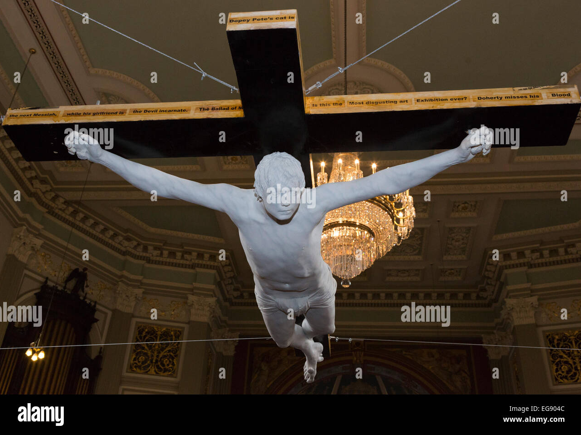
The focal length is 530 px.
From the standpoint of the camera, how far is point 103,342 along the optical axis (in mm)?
8027

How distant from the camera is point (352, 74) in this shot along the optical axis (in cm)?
649

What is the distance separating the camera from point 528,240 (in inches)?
349

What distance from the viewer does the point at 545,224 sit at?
28.4 ft

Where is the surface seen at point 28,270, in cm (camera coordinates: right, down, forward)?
(-354, 72, 715)

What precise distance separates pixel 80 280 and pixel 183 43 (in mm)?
3869

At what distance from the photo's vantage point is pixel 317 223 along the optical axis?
6.93ft

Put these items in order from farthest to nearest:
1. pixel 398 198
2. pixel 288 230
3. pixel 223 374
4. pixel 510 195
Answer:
pixel 223 374
pixel 510 195
pixel 398 198
pixel 288 230

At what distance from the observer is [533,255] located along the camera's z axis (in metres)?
8.75

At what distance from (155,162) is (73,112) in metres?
5.52

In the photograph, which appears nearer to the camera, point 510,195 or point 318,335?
point 318,335

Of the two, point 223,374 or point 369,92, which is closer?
point 369,92

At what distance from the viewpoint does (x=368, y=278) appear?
10.0 meters

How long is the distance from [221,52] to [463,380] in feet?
23.4

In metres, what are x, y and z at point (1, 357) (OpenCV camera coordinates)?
(-3.42, 1.66, 6.28)

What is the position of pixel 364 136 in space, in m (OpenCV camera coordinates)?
(0.29, -0.32, 2.07)

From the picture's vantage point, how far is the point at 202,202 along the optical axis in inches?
85.1

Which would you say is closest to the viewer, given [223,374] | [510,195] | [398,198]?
[398,198]

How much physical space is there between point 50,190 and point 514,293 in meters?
7.41

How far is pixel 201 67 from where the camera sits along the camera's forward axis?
6361 millimetres

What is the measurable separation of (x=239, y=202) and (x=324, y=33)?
440 cm

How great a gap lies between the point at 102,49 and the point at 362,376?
7091 millimetres

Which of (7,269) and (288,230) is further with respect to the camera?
(7,269)
